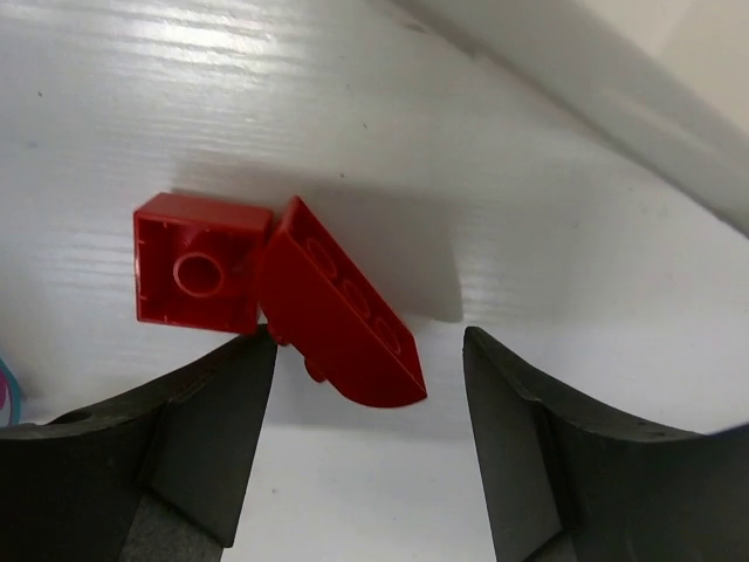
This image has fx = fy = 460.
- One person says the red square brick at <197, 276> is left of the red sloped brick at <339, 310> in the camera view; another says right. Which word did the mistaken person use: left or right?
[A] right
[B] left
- [A]
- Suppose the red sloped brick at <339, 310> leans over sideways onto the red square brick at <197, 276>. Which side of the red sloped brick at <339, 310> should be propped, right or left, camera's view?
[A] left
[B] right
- [A]
